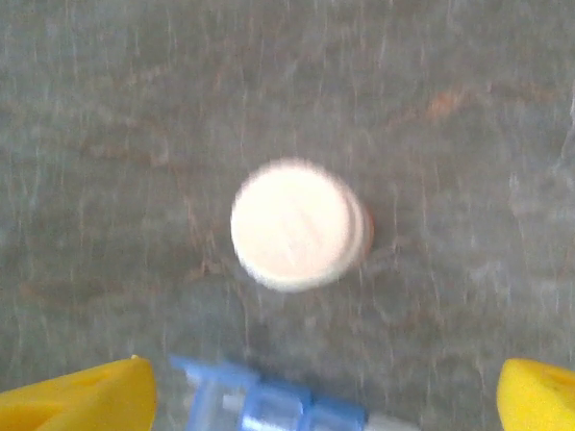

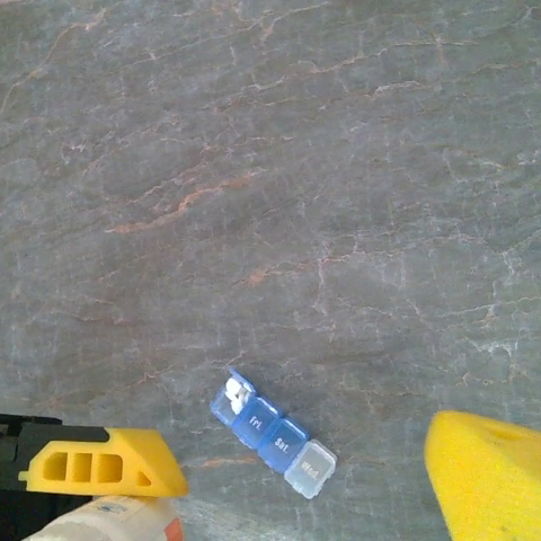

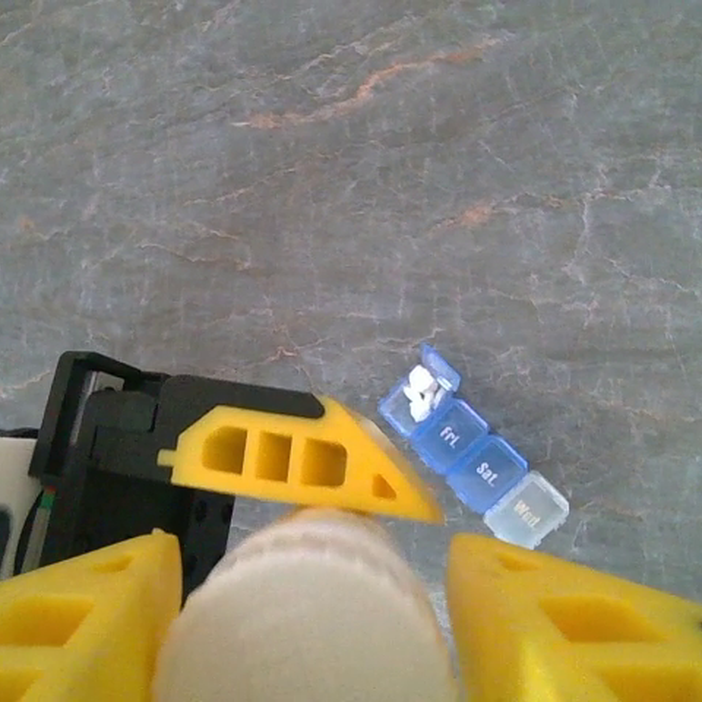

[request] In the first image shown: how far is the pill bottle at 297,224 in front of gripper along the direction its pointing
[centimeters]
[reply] approx. 5.1cm
